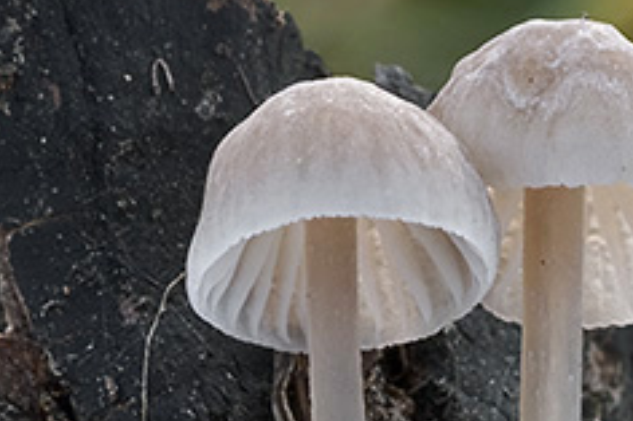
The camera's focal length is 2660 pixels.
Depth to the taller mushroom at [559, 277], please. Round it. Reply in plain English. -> The taller mushroom at [559, 277] has a depth from the camera of 12 cm.
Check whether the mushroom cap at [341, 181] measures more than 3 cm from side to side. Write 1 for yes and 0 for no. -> 0
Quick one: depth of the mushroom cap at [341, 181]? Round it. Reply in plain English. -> In this image, the depth of the mushroom cap at [341, 181] is roughly 11 cm.
